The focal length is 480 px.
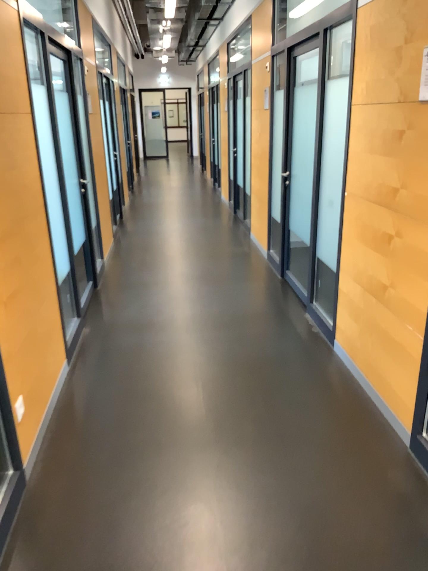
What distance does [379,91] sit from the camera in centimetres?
240

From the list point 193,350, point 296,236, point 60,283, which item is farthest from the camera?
point 296,236

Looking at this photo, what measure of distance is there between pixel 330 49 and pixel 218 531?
10.1 ft

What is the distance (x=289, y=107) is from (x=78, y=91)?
1.89 meters

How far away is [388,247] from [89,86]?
137 inches

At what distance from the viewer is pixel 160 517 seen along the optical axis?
6.38 feet

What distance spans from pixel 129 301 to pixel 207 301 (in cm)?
69

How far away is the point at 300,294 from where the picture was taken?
163 inches

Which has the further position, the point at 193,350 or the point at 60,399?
the point at 193,350

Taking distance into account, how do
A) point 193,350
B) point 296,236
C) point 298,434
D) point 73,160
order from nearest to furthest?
1. point 298,434
2. point 193,350
3. point 73,160
4. point 296,236

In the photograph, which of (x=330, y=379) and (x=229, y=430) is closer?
(x=229, y=430)

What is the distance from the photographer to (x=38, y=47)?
3033 mm

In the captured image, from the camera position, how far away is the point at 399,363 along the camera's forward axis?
2363mm

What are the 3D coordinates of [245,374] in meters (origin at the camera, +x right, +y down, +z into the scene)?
(0.20, 0.60, 3.00)

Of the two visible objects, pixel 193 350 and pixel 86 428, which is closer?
pixel 86 428

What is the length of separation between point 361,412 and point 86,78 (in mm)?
3872

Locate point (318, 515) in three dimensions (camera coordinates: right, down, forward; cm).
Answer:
(43, 96, 194)

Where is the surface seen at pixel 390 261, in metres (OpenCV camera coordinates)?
(0.89, -0.09, 2.40)

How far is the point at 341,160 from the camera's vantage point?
3205mm

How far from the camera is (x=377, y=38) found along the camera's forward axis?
7.89 ft

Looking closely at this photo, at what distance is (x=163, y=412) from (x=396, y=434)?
122 cm

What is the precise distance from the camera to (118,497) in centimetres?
206

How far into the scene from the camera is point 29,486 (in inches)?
84.1
